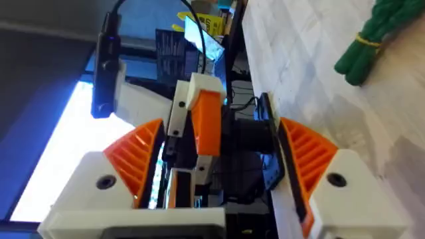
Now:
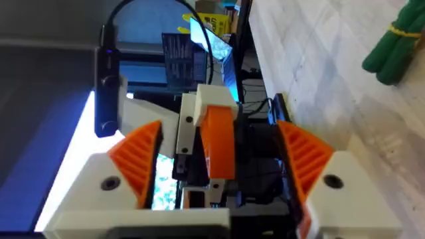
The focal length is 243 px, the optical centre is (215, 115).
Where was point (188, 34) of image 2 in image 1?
[182, 33]
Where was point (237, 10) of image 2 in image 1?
[231, 13]
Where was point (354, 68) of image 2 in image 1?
[329, 71]
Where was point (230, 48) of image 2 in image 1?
[222, 49]
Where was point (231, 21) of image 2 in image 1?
[225, 23]
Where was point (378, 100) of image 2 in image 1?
[347, 99]
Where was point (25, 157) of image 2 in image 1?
[5, 144]
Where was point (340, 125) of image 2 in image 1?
[315, 121]
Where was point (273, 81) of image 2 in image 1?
[260, 81]
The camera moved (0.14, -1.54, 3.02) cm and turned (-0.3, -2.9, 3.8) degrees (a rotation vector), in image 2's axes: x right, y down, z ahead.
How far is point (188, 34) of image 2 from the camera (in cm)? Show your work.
Same point in image 1: (182, 33)
Lens distortion: small
Corrected for the turn = (182, 33) rotated by (0.3, 2.9, -3.8) degrees = (189, 34)
Disparity in x = 189 − 188 = 1 px, too small to triangulate
Depth by eye ≈ 179.4 cm
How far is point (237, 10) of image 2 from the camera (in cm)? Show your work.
Same point in image 1: (231, 13)
Lens distortion: small
Corrected for the turn = (231, 13) rotated by (0.3, 2.9, -3.8) degrees = (237, 10)
Disparity in x = 237 − 237 = 0 px, too small to triangulate
Depth by eye ≈ 153.5 cm
